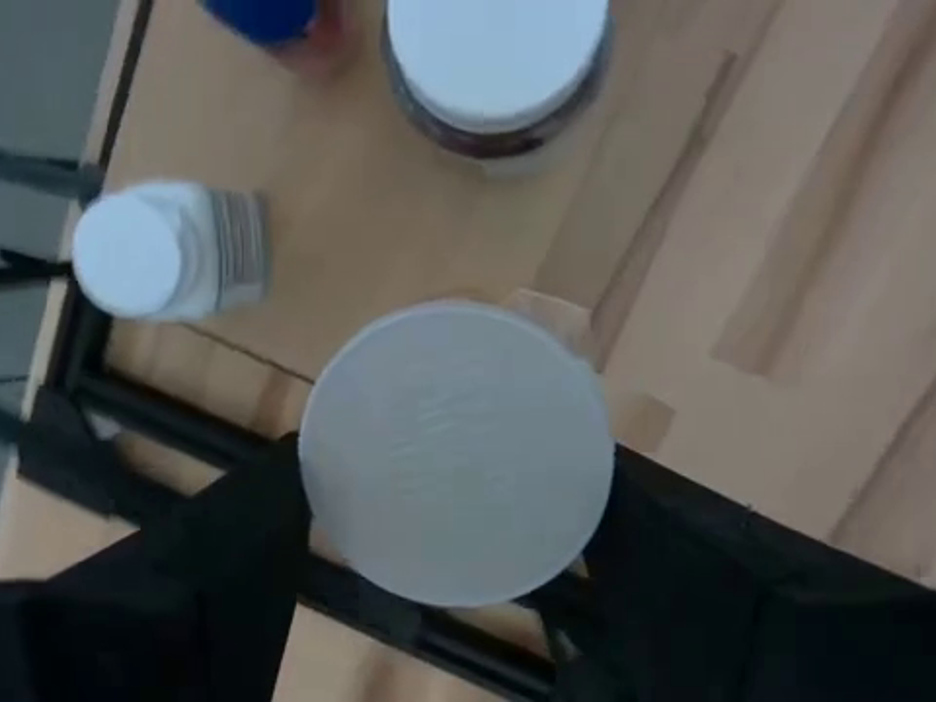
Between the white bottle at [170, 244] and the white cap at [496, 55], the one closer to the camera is the white cap.
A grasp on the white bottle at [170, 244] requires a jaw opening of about 46 millimetres.
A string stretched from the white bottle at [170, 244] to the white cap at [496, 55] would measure 115 millimetres.
